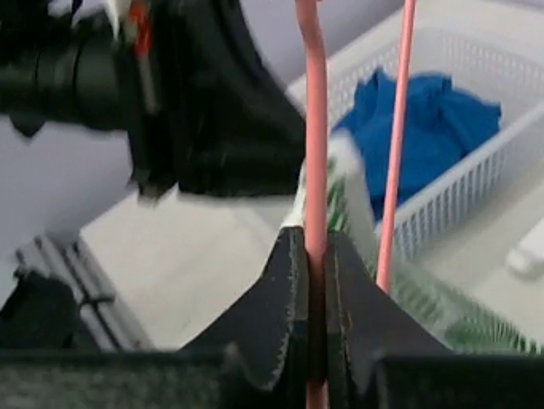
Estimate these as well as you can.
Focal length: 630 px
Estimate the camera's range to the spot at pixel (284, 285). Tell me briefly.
Seen from the camera, the spot at pixel (284, 285) lies at a depth of 11 centimetres.
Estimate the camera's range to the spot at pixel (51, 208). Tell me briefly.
Seen from the camera, the spot at pixel (51, 208) lies at a depth of 91 centimetres.
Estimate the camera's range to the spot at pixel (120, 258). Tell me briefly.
Seen from the camera, the spot at pixel (120, 258) lies at a depth of 81 centimetres.
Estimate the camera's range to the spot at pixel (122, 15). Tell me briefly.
Seen from the camera, the spot at pixel (122, 15) lies at a depth of 27 centimetres.
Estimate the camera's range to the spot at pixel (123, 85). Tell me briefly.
Seen from the camera, the spot at pixel (123, 85) lies at a depth of 29 centimetres.
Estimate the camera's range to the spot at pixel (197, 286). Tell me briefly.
Seen from the camera, the spot at pixel (197, 286) lies at a depth of 72 centimetres.
